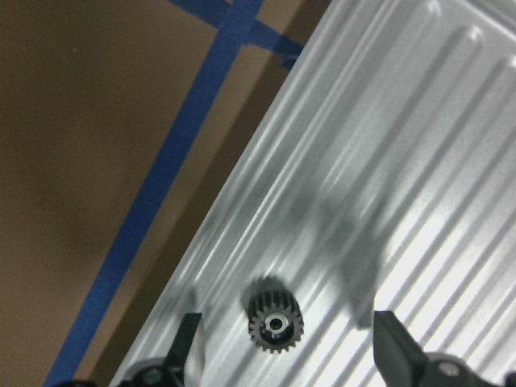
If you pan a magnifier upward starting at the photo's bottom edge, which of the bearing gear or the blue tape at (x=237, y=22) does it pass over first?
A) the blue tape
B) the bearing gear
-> B
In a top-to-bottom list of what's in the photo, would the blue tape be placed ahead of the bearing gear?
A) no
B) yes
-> B
